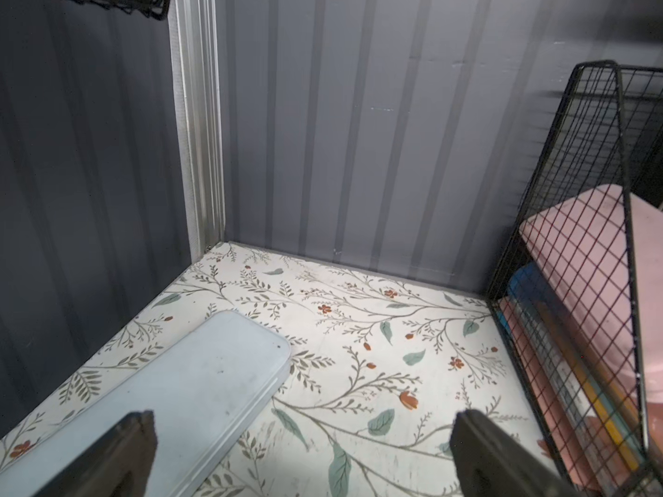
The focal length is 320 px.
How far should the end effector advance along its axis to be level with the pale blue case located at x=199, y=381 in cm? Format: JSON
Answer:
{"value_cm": 11.1}
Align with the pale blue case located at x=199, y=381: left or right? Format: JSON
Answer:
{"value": "left"}
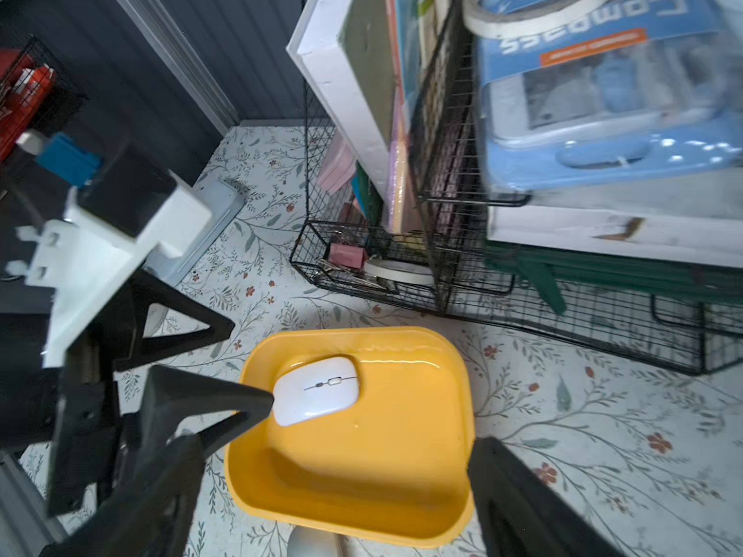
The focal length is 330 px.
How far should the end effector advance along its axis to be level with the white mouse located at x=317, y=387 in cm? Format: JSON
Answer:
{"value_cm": 21.5}
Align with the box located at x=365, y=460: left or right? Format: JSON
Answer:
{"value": "right"}
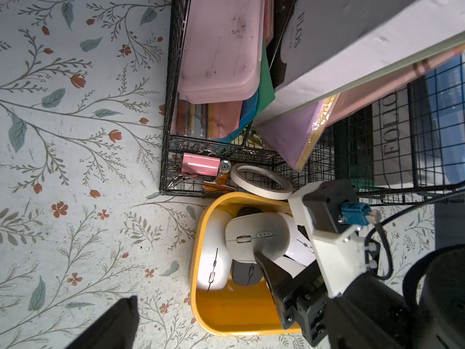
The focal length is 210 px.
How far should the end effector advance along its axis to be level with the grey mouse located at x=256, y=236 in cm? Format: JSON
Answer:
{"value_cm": 15.3}
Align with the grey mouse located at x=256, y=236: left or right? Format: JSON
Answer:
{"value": "right"}
